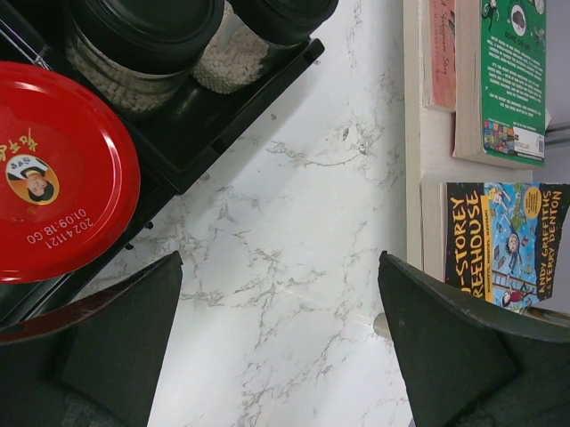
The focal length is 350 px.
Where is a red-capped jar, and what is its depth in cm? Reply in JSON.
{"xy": [53, 169], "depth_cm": 10.5}
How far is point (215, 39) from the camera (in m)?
0.215
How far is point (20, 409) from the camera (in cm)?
6.2
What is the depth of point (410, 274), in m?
0.114
